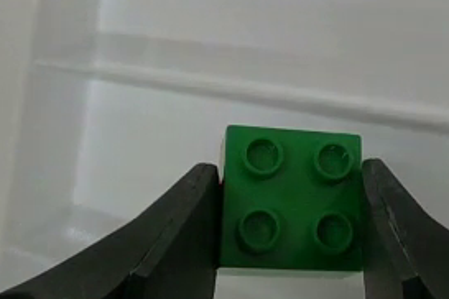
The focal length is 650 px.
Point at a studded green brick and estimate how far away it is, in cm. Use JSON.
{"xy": [290, 181], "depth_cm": 14.7}
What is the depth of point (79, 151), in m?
0.296
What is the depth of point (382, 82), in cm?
23.4
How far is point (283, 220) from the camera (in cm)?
14.4
